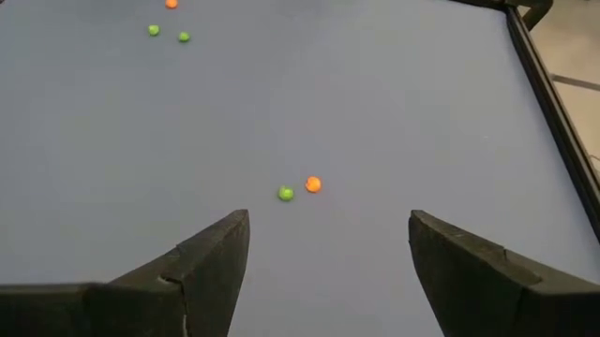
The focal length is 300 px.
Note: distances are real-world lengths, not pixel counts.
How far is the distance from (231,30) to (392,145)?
25.9 centimetres

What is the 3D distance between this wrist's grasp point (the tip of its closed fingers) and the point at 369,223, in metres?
0.21

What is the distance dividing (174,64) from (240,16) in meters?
0.13

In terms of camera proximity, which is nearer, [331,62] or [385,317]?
[385,317]

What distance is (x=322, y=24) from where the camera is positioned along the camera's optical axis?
17.52 inches

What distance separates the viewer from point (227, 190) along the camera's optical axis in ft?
0.97

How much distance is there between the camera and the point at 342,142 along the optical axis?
13.80 inches

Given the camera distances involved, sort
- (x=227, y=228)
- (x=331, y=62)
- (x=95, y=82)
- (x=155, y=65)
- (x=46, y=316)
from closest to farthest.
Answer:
1. (x=46, y=316)
2. (x=227, y=228)
3. (x=95, y=82)
4. (x=155, y=65)
5. (x=331, y=62)

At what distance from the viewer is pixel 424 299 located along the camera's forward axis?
0.929 feet

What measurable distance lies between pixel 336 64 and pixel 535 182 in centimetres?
29.8

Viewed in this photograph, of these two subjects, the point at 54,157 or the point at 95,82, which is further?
the point at 95,82

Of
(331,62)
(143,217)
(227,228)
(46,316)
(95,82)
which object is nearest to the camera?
(46,316)

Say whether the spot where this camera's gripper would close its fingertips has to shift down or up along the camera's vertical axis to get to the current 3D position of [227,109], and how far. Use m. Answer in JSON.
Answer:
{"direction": "up", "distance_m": 0.087}

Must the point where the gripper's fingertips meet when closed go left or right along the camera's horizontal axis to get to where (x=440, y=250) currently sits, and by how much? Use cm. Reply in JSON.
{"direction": "right", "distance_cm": 2.8}

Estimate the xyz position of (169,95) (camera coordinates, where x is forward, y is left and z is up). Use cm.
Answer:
(33.5, 14.7, 8.3)

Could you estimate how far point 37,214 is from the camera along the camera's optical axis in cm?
25.2

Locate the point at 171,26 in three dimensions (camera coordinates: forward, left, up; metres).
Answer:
(0.384, 0.167, 0.183)

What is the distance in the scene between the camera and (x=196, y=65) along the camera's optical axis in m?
0.36

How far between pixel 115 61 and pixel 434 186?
15.36 inches

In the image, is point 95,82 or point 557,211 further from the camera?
point 557,211

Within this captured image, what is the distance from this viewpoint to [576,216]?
0.37 meters

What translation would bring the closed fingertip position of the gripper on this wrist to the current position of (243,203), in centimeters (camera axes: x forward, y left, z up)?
(18.4, 6.7, -1.4)

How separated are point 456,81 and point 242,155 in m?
0.34

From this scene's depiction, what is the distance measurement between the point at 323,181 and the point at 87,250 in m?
0.22

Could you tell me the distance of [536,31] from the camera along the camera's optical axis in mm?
2231

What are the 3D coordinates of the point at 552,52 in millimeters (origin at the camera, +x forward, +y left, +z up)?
(2130, -1773, 832)

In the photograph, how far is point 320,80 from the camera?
0.39 metres
